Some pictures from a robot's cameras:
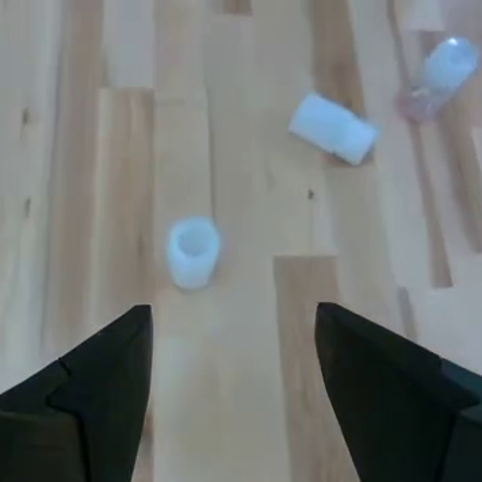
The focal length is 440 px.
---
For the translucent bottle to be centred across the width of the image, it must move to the left.
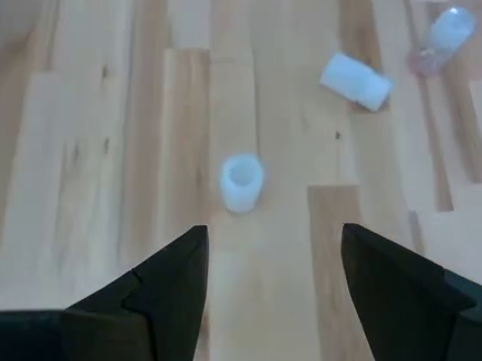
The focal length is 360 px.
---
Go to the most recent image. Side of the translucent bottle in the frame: right.
